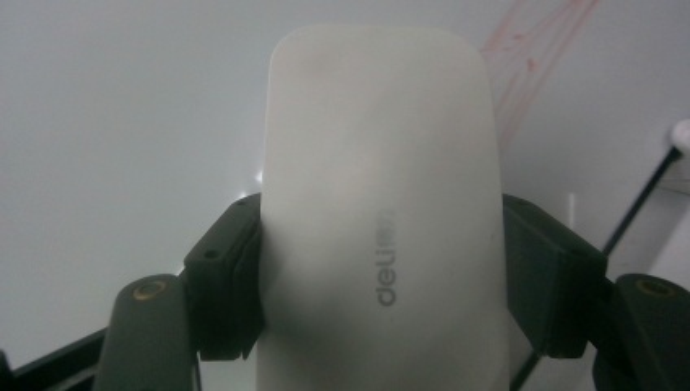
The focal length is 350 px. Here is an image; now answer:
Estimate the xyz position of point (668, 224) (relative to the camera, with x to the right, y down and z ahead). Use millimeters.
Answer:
(126, 11, 137)

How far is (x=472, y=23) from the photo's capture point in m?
0.13

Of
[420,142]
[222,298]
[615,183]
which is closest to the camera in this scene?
[222,298]

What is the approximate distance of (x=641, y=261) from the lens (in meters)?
0.14

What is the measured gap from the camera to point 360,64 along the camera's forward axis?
93 mm

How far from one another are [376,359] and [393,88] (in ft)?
0.21

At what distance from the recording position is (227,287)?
0.220 feet

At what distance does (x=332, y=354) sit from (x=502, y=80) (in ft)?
0.36

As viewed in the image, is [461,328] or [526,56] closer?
[461,328]

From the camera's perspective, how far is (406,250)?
0.265 ft

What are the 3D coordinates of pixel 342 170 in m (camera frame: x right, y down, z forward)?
(-0.001, -0.006, 0.086)

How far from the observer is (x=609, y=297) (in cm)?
6.2

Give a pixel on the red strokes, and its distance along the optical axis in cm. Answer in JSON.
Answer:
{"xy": [528, 65], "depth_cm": 12.8}

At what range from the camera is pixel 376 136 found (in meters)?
0.09

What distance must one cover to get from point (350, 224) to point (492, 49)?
0.301 ft

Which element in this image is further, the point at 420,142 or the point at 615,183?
the point at 615,183

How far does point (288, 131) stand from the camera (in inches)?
3.52

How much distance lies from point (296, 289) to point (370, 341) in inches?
0.78
